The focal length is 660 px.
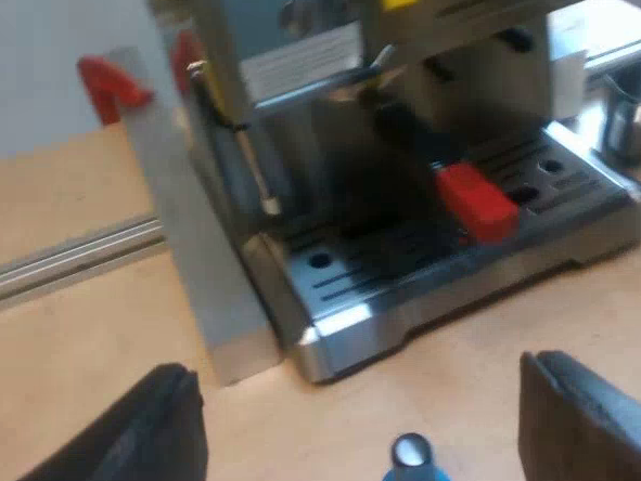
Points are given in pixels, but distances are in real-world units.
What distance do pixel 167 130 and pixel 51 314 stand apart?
23.6cm

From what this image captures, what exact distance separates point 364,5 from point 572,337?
300 millimetres

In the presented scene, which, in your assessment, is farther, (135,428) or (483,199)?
(483,199)

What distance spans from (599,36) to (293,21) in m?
0.622

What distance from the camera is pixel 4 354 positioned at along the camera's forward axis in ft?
1.919

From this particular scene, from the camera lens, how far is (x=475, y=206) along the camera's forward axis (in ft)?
1.122

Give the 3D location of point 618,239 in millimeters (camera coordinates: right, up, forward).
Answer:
(249, 0, 548)

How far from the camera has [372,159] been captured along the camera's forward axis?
1.864 feet

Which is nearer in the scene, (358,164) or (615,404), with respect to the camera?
(615,404)

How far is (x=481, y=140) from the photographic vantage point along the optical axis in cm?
60.4

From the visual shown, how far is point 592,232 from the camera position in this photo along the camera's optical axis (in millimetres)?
530

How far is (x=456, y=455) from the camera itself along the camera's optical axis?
44.8cm

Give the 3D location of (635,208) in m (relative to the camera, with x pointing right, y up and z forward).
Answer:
(0.256, 0.026, 0.535)

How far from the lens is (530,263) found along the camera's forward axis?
52.2 centimetres

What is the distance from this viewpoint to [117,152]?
804 millimetres

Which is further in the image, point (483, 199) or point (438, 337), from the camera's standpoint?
point (438, 337)

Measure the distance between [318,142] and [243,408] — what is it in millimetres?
219

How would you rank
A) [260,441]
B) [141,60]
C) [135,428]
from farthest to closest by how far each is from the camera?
[141,60]
[260,441]
[135,428]

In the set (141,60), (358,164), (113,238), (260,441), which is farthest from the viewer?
(141,60)

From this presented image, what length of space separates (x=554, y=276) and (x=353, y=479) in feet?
0.799

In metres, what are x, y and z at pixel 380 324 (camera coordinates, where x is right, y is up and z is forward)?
(0.045, -0.063, 0.489)

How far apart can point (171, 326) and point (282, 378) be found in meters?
0.122

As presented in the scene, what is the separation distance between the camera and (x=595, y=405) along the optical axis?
9.3 centimetres
